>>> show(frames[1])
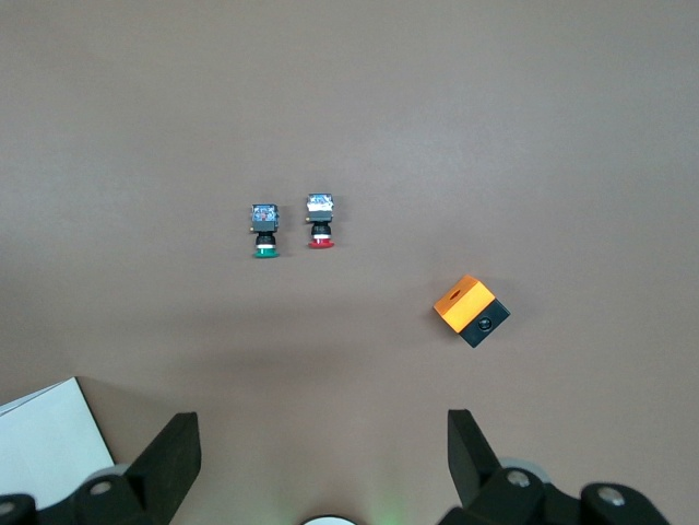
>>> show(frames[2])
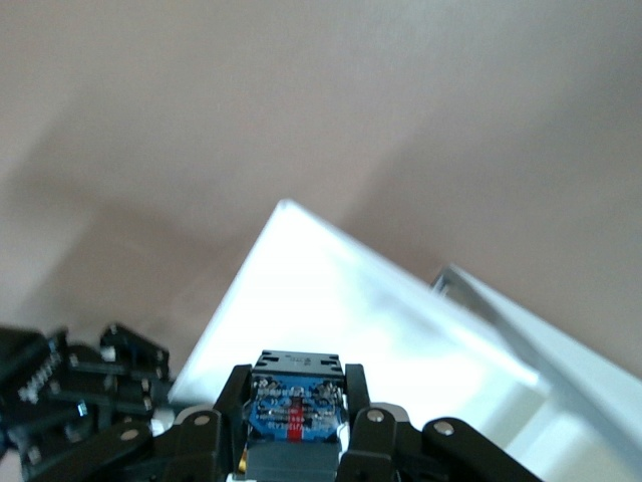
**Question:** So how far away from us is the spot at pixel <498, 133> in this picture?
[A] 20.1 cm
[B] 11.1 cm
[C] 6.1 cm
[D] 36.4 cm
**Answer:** D

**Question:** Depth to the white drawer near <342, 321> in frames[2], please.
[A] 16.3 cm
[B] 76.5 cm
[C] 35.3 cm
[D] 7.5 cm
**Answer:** C

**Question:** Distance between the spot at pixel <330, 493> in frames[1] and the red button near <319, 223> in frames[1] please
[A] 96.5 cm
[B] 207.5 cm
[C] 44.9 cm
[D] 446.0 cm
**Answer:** C

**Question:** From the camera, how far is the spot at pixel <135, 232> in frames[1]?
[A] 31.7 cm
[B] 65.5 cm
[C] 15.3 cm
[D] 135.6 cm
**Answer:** B

